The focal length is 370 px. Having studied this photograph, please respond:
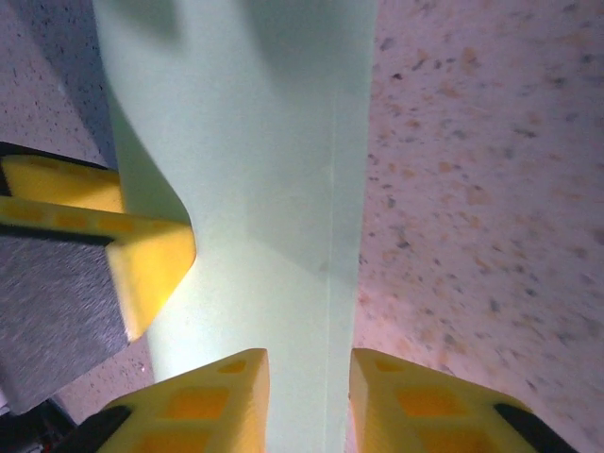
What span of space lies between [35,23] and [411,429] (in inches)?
10.10

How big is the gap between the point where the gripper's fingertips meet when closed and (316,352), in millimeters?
36

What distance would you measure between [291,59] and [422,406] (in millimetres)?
93

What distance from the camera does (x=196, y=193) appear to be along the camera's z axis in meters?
0.132

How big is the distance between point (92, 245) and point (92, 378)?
246 millimetres

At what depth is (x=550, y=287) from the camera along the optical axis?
81 mm

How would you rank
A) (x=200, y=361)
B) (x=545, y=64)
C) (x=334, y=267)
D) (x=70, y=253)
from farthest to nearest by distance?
1. (x=200, y=361)
2. (x=334, y=267)
3. (x=70, y=253)
4. (x=545, y=64)

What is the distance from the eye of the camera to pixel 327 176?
0.108 metres

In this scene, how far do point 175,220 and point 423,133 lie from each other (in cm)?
9.3

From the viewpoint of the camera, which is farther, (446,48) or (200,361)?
(200,361)

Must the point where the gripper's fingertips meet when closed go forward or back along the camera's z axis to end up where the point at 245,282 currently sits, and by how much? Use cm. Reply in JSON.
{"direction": "forward", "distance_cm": 4.2}

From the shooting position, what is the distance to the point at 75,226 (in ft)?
0.333

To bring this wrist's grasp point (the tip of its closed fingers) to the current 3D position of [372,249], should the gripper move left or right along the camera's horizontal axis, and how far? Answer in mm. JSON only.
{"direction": "right", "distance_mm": 18}

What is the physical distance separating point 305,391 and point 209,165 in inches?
3.49

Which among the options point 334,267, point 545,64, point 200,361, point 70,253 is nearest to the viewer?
point 545,64

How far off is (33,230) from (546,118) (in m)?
0.120

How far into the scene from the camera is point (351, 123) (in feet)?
0.327

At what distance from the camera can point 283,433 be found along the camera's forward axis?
14.8 centimetres

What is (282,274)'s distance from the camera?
126 millimetres

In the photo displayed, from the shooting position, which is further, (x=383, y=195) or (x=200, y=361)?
(x=200, y=361)

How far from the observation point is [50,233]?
0.093 m

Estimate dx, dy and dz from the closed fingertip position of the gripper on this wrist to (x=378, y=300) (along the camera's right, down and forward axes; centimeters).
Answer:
(2.1, -1.4, 1.6)

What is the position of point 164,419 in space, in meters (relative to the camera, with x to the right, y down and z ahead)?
(-0.023, 0.032, 0.061)

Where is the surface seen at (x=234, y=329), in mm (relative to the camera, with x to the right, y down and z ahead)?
(-27, 39, 143)

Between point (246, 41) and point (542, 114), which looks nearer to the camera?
point (542, 114)

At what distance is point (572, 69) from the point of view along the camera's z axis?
2.74 inches

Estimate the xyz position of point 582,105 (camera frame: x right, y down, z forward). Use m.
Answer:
(0.053, -0.024, 0.070)
